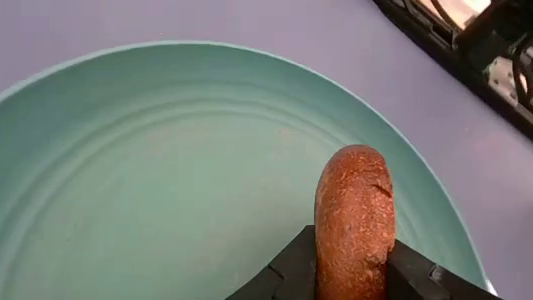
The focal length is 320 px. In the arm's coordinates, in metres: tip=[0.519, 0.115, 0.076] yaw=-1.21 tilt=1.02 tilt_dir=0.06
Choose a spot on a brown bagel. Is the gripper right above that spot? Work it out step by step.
Brown bagel: at (353, 235)
Where the gripper would land: (339, 235)
Offset right in the picture ~ -0.010 m (measured parallel to the ground, though from here the point appears right of the landing spot)
Offset up in the picture ~ -0.011 m
Picture right, in the arm's axes = (cos(yaw), sin(yaw)) = (cos(-1.21), sin(-1.21)) = (0.353, -0.936)
Picture up, in the arm's axes = (-sin(yaw), cos(yaw)) = (0.936, 0.353)
Move = offset right * picture right + offset up * picture up = -0.010 * (0.353, -0.936) + (-0.011) * (0.936, 0.353) = (-0.014, 0.005) m
Target = tip + move = (0.519, 0.115) + (-0.014, 0.005) = (0.505, 0.120) m
Distance to move = sqrt((-0.014)**2 + 0.005**2) = 0.015 m
Lined up (within 0.02 m)? 0.015 < 0.02, so yes
